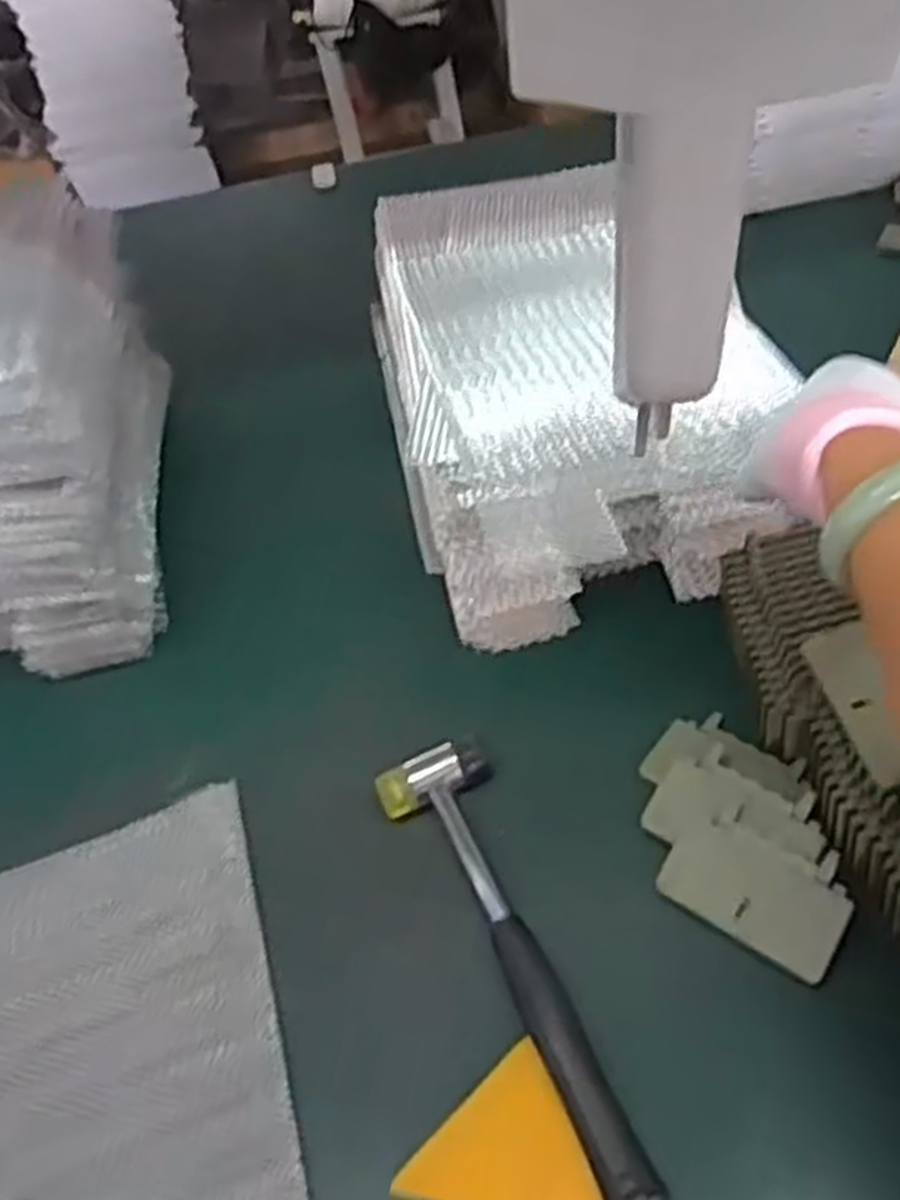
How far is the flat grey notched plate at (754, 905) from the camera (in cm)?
49.8
